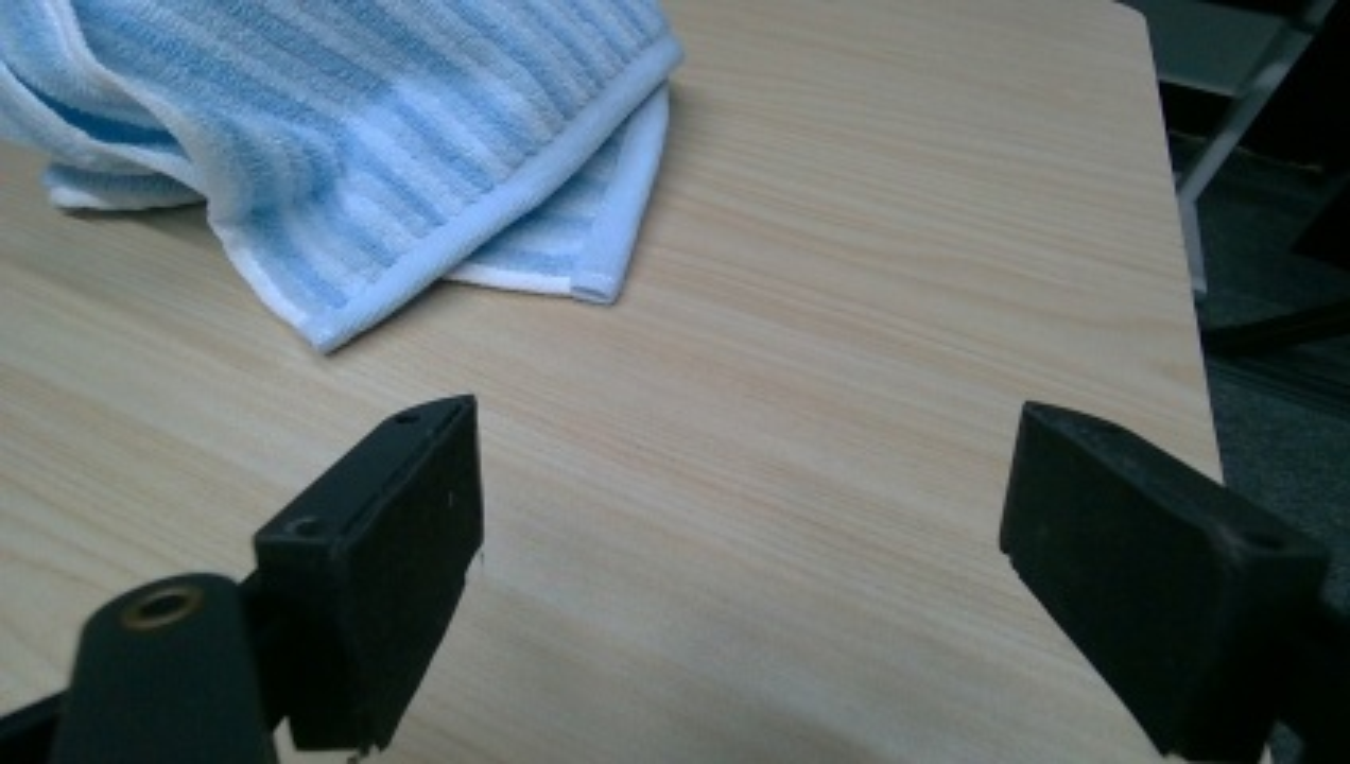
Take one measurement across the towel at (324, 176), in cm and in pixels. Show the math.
Real size ~ 18.4 cm
Edges: (46, 176), (654, 176)
Size in pixels = 654 - 46 = 608 px
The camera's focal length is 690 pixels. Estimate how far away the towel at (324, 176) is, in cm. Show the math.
Distance = focal length * real size / size in pixels = 690 * 18.4 / 608 = 20.9 cm
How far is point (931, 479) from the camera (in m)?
0.165
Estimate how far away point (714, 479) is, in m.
0.162
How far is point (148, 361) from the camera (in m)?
0.174
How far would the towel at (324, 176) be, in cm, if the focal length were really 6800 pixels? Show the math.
Distance = focal length * real size / size in pixels = 6800 * 18.4 / 608 = 205.8 cm
